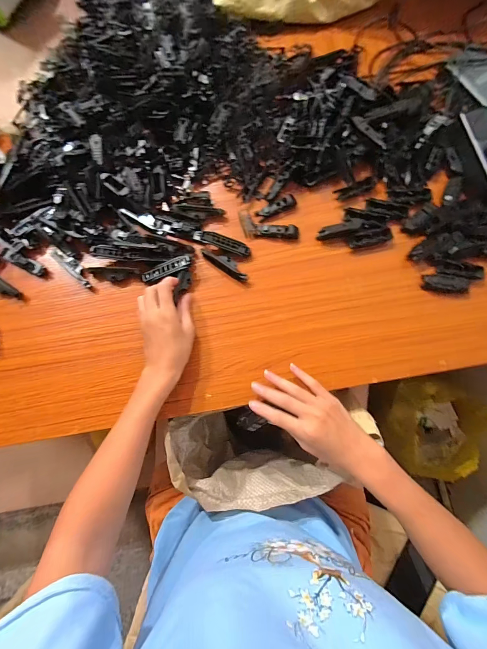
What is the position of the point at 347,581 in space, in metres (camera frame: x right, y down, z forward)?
(0.088, 0.218, 0.255)

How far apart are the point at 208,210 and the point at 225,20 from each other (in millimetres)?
315

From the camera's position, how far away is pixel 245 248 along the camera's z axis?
44.6 centimetres

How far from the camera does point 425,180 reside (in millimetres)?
470

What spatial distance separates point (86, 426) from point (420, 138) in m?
0.642

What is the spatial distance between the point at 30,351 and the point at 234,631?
0.411 meters

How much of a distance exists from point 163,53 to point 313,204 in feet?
1.047

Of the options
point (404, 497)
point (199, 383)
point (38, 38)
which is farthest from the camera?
point (38, 38)

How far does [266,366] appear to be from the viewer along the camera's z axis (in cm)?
42.0

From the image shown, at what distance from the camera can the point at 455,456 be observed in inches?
29.81

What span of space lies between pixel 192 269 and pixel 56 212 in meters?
0.207

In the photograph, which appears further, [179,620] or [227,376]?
[227,376]

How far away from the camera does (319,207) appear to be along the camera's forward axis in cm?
47.0

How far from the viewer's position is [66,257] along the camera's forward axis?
45.0cm

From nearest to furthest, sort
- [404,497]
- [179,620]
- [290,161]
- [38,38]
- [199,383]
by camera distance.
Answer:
1. [179,620]
2. [404,497]
3. [199,383]
4. [290,161]
5. [38,38]

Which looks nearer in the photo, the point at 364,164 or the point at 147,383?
the point at 147,383

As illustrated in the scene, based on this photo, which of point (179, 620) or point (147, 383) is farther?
point (147, 383)

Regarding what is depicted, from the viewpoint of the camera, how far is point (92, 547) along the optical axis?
0.915 feet

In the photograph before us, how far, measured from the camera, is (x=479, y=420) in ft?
2.395

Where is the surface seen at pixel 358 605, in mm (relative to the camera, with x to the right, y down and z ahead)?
(89, 218, 233)

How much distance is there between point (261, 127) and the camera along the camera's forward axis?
468mm

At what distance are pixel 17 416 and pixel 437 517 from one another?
534 millimetres

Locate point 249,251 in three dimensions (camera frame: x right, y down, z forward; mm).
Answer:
(8, -109, 449)
